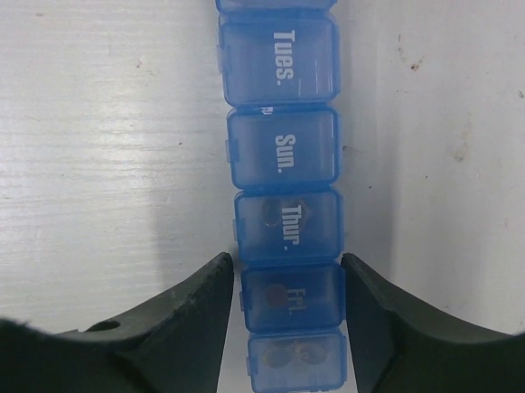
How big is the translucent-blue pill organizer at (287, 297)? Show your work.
Actual size ≈ 3.9 cm
Opposite edges: (241, 301), (344, 294)
Apparent size = √((344 - 241)² + (301 - 294)²) = 103 px
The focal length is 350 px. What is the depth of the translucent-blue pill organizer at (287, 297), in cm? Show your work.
Depth = focal length · actual size / apparent size = 350 · 3.9 / 103 = 13.3 cm
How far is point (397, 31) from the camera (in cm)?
13.5
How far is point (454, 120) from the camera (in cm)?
14.5
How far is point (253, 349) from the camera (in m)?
0.137
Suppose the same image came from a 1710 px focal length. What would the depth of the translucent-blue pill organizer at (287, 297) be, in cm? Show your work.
Depth = focal length · actual size / apparent size = 1710 · 3.9 / 103 = 64.7 cm
